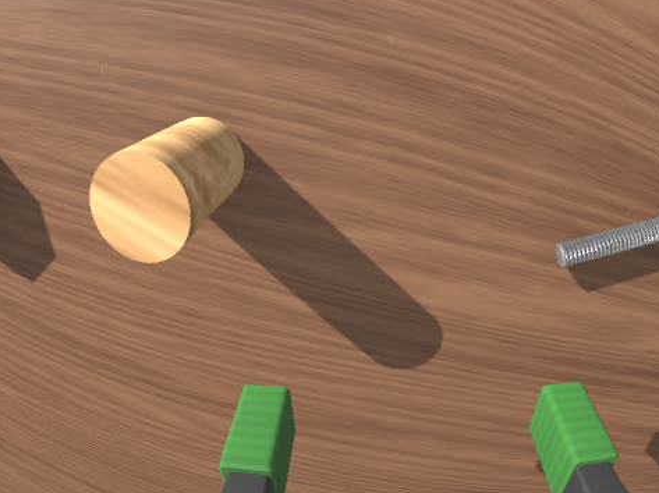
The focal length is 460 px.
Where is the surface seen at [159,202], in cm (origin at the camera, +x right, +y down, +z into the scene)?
(-3.8, -0.9, 9.7)

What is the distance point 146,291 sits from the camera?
0.160 m

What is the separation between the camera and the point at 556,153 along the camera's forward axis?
12.3 cm

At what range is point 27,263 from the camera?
16.3 cm

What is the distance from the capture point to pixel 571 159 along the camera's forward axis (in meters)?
0.123

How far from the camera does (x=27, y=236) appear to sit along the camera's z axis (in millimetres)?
157

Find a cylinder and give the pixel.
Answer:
(165, 187)

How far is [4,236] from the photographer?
15.9cm

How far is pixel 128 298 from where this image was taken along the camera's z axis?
0.163 m

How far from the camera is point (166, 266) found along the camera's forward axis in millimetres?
154

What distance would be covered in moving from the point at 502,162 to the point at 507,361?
75 mm

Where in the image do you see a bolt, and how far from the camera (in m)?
(634, 236), 0.120 m

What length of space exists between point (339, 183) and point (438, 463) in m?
0.132

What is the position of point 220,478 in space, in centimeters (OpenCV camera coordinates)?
(-5.6, 11.5, 20.5)
